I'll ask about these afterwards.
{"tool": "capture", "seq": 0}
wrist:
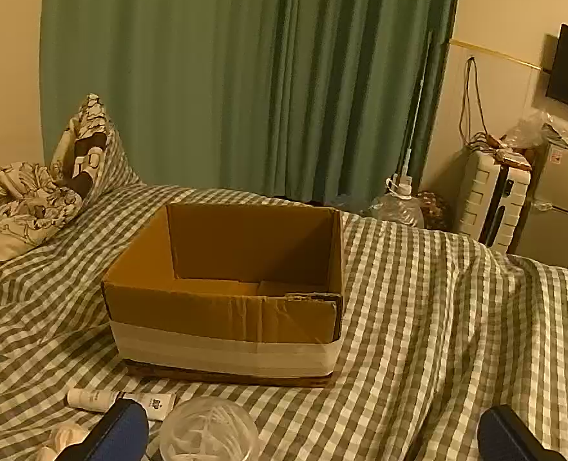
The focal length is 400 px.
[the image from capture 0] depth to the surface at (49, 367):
36.0 cm
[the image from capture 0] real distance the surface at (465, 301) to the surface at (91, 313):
47.8 cm
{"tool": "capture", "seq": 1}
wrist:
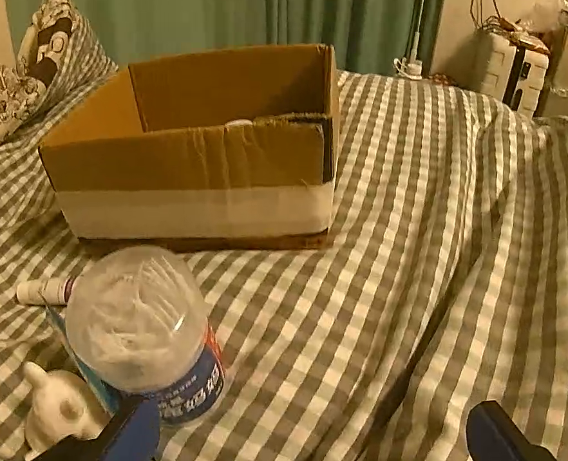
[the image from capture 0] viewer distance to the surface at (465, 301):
47.7 cm
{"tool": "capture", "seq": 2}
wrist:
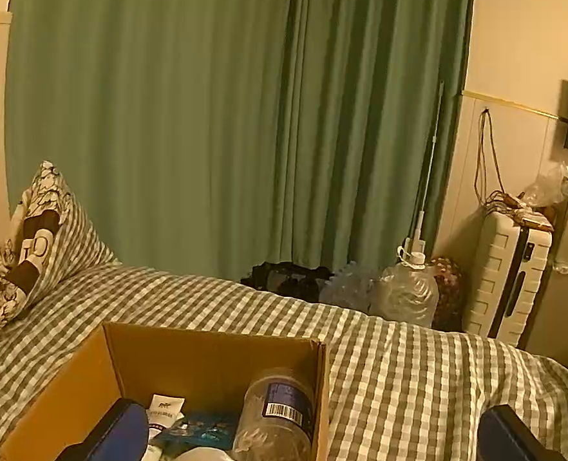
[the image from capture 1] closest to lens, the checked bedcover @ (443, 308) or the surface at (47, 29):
The checked bedcover @ (443, 308)
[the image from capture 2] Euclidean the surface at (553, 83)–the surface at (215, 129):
165.3 cm
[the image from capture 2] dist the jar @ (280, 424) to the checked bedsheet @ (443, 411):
20.6 cm
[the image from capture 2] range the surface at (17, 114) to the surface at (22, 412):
63.9 cm
